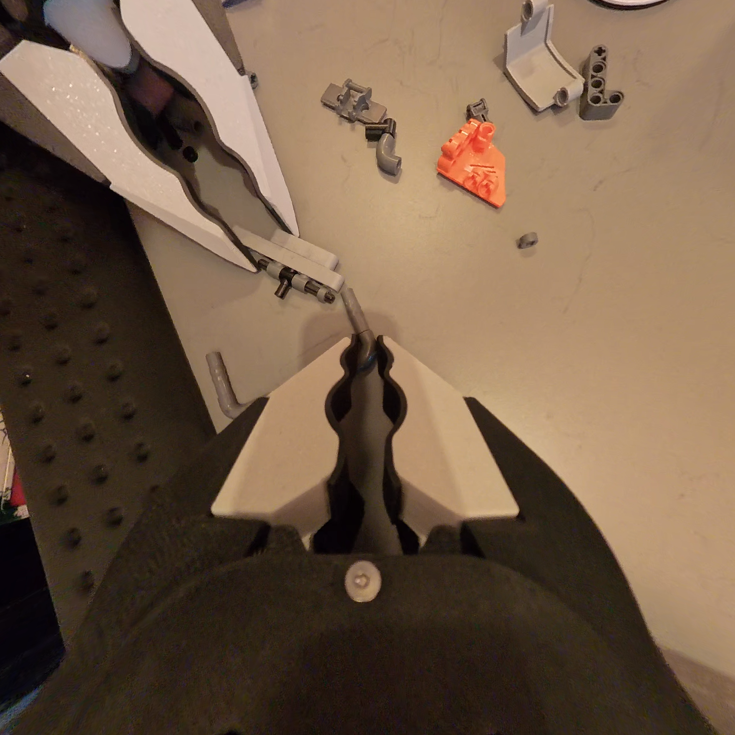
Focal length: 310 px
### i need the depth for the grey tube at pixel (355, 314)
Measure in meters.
0.159m

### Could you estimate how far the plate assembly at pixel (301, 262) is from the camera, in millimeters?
162mm

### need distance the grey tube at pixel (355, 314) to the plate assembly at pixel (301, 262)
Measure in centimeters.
4.0cm

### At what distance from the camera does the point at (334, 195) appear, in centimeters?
17.0cm

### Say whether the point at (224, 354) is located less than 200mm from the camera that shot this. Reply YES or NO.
YES

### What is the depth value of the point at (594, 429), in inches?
5.4in

